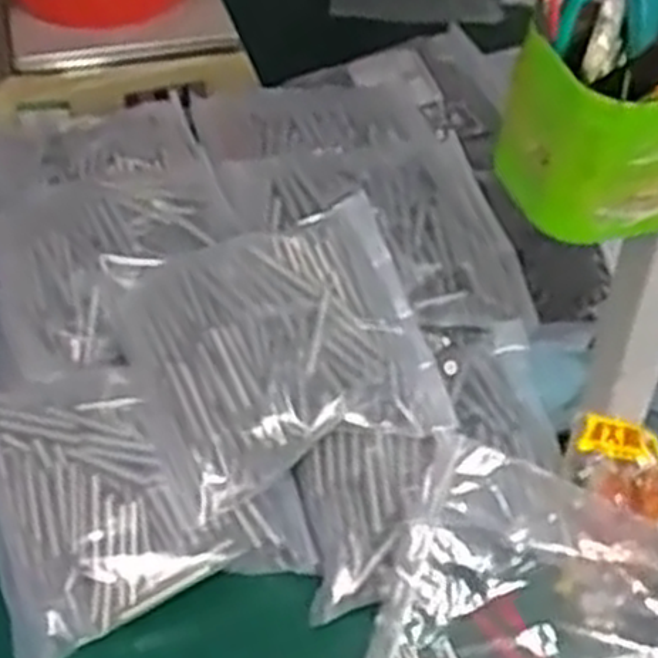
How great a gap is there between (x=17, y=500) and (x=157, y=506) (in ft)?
0.299

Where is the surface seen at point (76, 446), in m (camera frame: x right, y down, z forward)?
(-0.159, 0.074, 0.653)

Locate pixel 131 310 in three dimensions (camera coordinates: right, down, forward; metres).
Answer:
(-0.135, -0.013, 0.709)

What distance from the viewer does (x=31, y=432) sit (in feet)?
2.178

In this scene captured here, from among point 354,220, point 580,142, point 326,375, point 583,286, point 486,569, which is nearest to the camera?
point 580,142

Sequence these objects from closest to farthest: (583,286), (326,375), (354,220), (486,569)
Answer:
(486,569)
(326,375)
(354,220)
(583,286)

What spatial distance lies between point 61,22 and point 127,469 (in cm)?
56.8

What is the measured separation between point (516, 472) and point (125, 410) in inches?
9.68

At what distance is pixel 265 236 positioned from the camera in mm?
708

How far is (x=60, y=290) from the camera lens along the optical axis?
0.709 meters

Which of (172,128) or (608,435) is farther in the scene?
(172,128)

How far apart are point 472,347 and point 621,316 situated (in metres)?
0.139

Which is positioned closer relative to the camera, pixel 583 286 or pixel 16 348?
pixel 16 348

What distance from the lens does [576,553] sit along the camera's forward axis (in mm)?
628

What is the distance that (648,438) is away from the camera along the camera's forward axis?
67.9 centimetres

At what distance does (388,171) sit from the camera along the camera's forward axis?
0.827 metres

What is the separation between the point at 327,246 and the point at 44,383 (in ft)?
0.686

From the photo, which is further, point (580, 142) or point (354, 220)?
point (354, 220)

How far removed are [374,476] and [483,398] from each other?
92 millimetres

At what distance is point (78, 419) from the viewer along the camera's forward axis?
2.166ft

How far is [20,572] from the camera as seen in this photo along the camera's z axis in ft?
2.037

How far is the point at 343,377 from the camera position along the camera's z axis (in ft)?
2.130

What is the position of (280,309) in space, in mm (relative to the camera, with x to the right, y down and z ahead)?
(-31, -13, 672)
